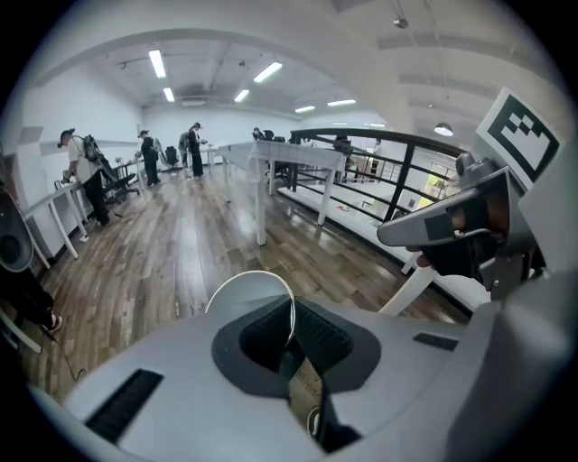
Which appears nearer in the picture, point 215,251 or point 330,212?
point 215,251

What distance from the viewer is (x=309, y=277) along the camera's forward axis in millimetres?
851

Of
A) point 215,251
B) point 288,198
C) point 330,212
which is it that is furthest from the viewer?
point 288,198

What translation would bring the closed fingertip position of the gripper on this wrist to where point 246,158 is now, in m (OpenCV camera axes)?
(-0.292, -0.506, 0.668)

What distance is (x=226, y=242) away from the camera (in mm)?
1071

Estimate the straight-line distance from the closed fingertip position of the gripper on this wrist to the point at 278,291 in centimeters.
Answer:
2.3

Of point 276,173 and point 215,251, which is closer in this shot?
point 215,251

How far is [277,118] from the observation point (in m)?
5.128

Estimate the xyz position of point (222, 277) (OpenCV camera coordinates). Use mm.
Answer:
(-429, 294, 780)

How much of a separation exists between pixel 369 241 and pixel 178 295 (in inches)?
59.26

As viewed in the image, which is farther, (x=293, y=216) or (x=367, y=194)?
(x=293, y=216)

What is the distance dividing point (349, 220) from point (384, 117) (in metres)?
4.407

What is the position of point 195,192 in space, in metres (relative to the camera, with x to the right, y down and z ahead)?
(-1.697, -0.672, 2.098)

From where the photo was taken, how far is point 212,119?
13.444ft

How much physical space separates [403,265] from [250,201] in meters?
1.902

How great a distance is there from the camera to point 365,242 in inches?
47.88

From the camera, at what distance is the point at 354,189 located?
4.247ft

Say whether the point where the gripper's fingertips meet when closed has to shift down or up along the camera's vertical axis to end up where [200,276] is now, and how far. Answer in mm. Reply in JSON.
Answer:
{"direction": "down", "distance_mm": 240}

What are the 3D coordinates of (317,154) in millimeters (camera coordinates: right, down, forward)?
(191, -562, 931)

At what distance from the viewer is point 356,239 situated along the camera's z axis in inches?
50.25

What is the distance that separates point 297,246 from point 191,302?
2.698ft

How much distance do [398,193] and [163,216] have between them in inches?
98.95

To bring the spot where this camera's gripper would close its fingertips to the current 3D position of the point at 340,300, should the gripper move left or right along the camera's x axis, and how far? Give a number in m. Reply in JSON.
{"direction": "right", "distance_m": 0.271}

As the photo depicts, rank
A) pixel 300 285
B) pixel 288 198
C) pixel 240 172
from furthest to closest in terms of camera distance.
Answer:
pixel 240 172 > pixel 288 198 > pixel 300 285

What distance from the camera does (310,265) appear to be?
943mm

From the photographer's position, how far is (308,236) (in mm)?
1251

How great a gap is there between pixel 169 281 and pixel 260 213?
761mm
